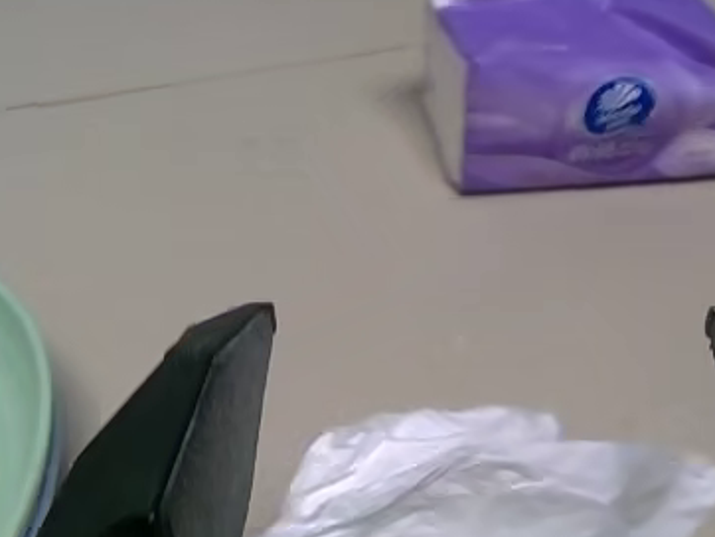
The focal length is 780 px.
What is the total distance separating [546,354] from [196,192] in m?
0.154

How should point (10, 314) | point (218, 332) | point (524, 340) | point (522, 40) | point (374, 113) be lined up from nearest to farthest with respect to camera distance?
point (218, 332), point (10, 314), point (524, 340), point (522, 40), point (374, 113)

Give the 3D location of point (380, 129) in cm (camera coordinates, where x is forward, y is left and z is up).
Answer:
(35.2, -1.1, 6.3)

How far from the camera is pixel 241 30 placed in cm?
45.5

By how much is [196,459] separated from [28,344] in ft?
0.407

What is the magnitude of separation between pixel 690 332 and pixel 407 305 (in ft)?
0.295

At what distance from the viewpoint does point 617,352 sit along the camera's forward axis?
231 millimetres

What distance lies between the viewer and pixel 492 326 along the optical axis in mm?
241

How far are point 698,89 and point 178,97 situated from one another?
0.777 feet

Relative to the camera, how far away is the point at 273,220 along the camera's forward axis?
0.293 meters

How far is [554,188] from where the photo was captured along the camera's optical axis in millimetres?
311

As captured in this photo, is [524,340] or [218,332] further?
[524,340]

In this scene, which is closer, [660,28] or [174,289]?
[174,289]

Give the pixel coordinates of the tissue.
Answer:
(467,520)

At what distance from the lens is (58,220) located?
29.5 cm

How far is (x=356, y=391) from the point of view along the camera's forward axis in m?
0.221

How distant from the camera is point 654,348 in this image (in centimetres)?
23.2

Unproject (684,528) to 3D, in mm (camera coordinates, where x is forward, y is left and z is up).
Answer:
(141, -61, -49)
